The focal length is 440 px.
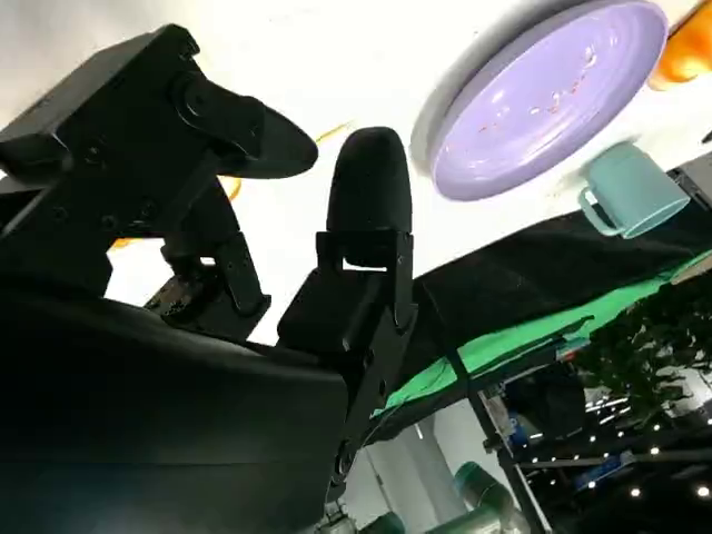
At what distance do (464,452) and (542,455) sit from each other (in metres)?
4.656

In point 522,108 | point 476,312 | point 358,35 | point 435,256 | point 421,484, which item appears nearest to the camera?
point 358,35

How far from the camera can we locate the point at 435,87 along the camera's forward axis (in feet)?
0.967

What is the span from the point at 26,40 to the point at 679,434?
6019mm

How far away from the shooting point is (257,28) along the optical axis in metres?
0.209

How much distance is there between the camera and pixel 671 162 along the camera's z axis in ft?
2.115

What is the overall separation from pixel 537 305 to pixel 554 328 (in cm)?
15.3

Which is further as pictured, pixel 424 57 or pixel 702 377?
pixel 702 377

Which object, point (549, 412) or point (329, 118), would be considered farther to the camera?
point (549, 412)

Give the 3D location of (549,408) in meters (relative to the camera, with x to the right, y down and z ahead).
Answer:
(1.241, 0.888, 2.790)

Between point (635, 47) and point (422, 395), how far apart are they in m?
0.834

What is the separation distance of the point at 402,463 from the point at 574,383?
1.737m

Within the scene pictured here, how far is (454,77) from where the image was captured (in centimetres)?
29.4

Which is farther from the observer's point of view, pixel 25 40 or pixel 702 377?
pixel 702 377

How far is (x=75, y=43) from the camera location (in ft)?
0.598

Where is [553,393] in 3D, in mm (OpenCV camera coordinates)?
(1261, 782, 2771)

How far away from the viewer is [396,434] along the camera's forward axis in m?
1.212

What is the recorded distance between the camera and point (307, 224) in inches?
14.73

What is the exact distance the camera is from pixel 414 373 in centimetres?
82.2

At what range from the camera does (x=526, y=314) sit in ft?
2.848

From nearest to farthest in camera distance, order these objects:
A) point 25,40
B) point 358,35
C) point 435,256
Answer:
point 25,40 → point 358,35 → point 435,256

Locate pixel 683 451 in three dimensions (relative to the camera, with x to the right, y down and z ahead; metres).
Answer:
(3.520, 1.940, 4.639)

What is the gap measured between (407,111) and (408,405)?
0.842 metres
